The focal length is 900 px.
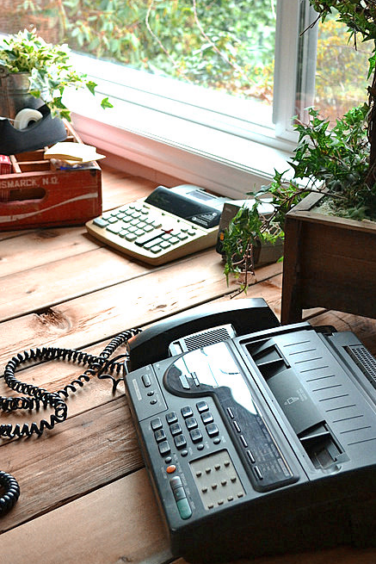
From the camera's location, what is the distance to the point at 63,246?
67.7 inches

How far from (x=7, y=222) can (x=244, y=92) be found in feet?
2.16

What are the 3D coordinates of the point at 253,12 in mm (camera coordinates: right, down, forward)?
(150, -618, 2033)

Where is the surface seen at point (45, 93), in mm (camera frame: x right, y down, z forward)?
(-322, -425, 2006)

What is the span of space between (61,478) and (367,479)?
37 cm

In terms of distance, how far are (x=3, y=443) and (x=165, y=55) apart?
137cm

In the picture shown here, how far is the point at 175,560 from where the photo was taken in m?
0.95

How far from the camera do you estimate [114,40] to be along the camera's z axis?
2363 millimetres

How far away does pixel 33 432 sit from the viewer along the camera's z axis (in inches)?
45.5

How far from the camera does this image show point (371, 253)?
4.11 ft

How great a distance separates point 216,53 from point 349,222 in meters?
1.02

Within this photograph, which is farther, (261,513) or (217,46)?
(217,46)

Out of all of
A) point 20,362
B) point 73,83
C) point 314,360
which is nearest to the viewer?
point 314,360

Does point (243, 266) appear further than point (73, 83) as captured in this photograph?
No

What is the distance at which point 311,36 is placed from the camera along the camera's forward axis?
1791 millimetres

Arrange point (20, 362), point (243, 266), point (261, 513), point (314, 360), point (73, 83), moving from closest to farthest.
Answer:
point (261, 513)
point (314, 360)
point (20, 362)
point (243, 266)
point (73, 83)

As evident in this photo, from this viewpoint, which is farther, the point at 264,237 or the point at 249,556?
the point at 264,237

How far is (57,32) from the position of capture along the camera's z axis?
251cm

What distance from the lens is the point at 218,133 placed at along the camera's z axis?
205cm

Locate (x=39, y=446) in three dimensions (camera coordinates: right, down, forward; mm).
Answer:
(-186, 205, 1136)

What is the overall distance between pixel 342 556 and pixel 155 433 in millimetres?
242

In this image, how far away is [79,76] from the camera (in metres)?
2.05

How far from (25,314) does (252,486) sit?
2.12ft
